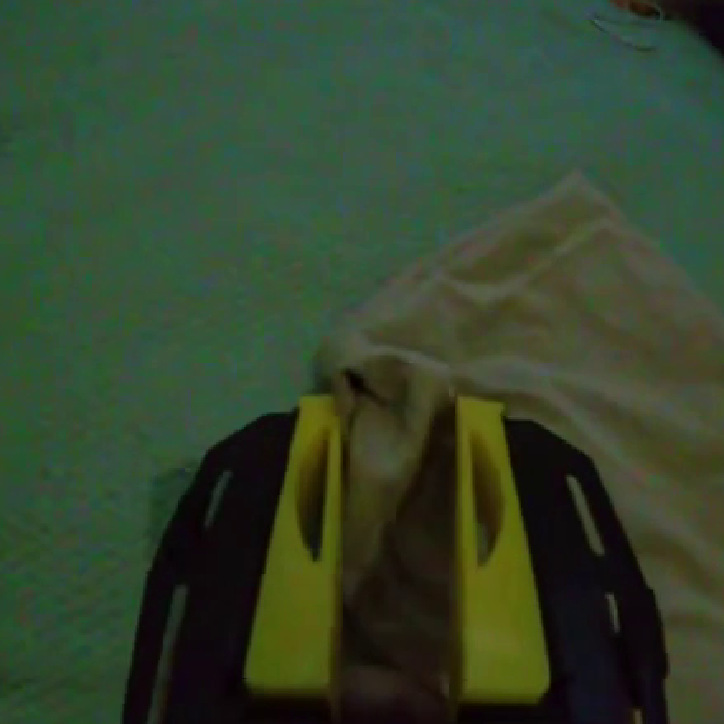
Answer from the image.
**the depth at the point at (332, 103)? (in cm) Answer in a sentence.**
The point at (332, 103) appears at a camera distance of 44.4 centimetres.

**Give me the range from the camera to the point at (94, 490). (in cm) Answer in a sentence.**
The point at (94, 490) appears at a camera distance of 24.2 centimetres.

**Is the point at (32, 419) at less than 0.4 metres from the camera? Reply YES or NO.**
YES

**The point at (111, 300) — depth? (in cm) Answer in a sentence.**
The distance between the lens and the point at (111, 300) is 29.7 centimetres.

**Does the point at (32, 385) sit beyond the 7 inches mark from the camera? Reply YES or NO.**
YES

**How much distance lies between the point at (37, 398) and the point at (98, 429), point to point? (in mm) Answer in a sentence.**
Between the point at (37, 398) and the point at (98, 429), the distance is 50 millimetres.

